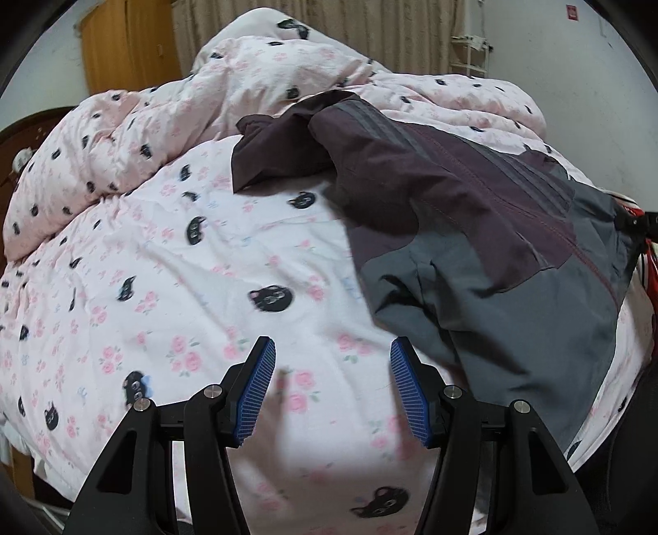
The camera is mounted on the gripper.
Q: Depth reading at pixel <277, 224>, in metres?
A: 0.23
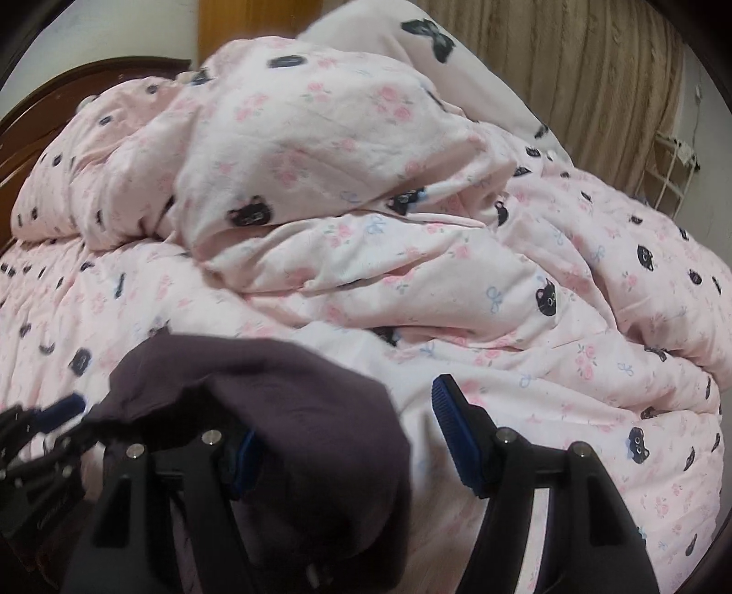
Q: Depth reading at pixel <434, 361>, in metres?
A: 0.16
